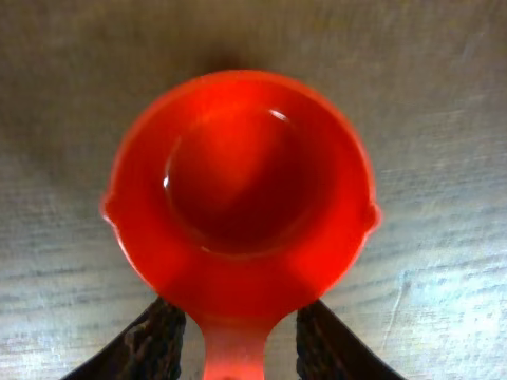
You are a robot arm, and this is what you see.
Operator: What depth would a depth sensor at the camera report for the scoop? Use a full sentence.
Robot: The range from the camera to the scoop is 10.6 cm.
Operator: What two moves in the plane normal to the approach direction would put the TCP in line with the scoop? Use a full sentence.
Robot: In the wrist camera view, aligning the jaws with the scoop takes a move of 0.0 cm to the left and 2.0 cm up.
